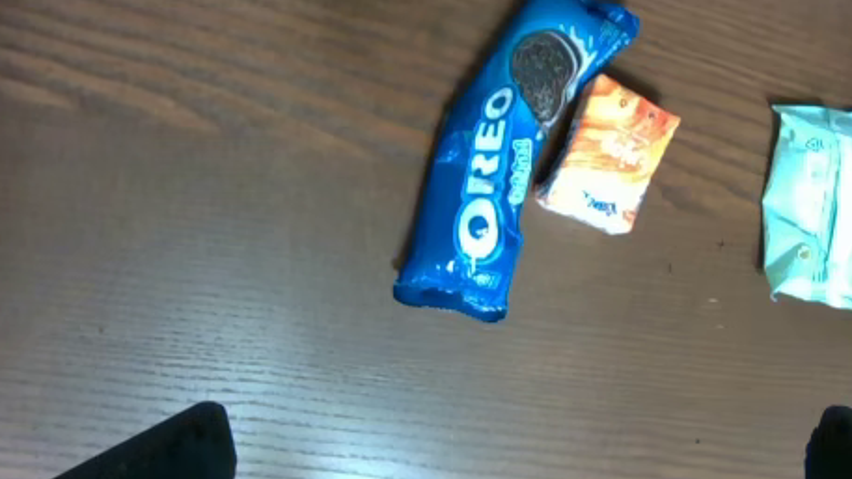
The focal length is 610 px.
What's the move from fingertips to the blue Oreo pack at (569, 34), per gripper axis?
1: right by 26mm, down by 25mm, forward by 243mm
2: right by 26mm, up by 25mm, forward by 243mm
3: left by 26mm, down by 25mm, forward by 243mm
4: left by 26mm, up by 25mm, forward by 243mm
Answer: 2: right by 26mm, up by 25mm, forward by 243mm
How far does the mint-green packet at (817, 202) sit from the gripper fingertips?
1: 200mm
2: 324mm
Answer: 2: 324mm
Sideways distance, fingertips to the orange packet at (621, 129)?
1: left by 54mm
2: right by 54mm
Answer: 2: right by 54mm
Compute the distance along the gripper's forward axis from the finger tips to the orange packet at (621, 129).
1: 34mm
2: 233mm
3: 65mm
4: 123mm
Answer: 2: 233mm
